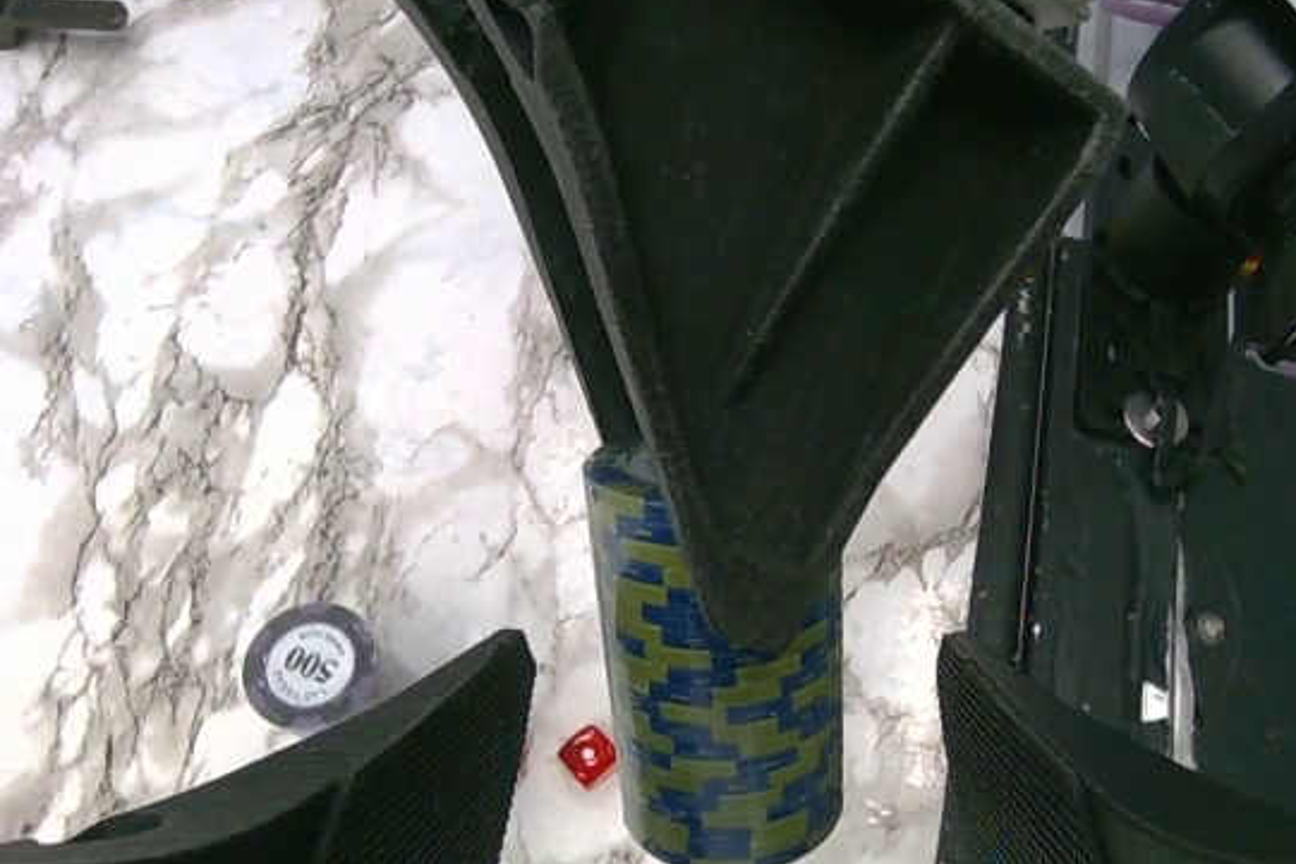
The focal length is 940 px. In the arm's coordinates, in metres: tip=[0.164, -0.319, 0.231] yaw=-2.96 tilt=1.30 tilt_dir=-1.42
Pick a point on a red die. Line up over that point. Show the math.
Red die: at (588, 752)
Spot straight below the gripper: (732, 654)
Offset right in the image ~ -0.041 m
Offset up in the image ~ 0.024 m, after correcting for the viewing angle (in raw pixels, the point is below the landing spot)
Image right, in the arm's axes = (cos(yaw), sin(yaw)) = (cos(-2.96), sin(-2.96)) = (-0.984, -0.181)
Image up, in the arm's axes = (-sin(yaw), cos(yaw)) = (0.181, -0.984)
Move = offset right * image right + offset up * image up = -0.041 * (-0.984, -0.181) + 0.024 * (0.181, -0.984) = (0.045, -0.016) m
Target = tip + move = (0.164, -0.319) + (0.045, -0.016) = (0.209, -0.335) m
Length of the move = sqrt(0.045**2 + (-0.016)**2) = 0.048 m
Lined up before moving (within 0.02 m)? 0.048 >= 0.02, so no
